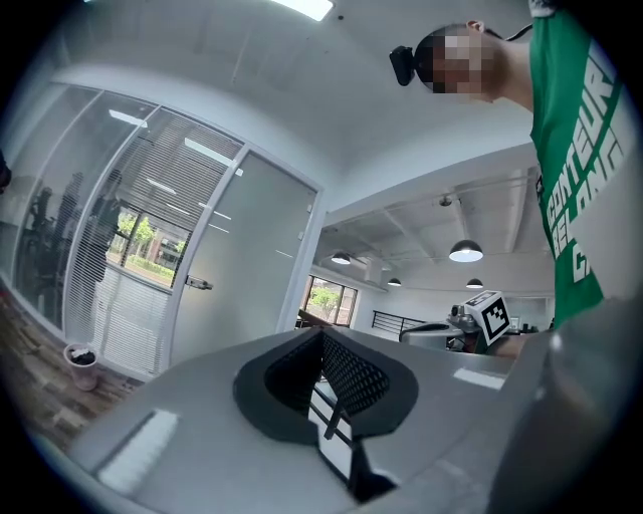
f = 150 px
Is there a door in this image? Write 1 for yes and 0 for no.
1
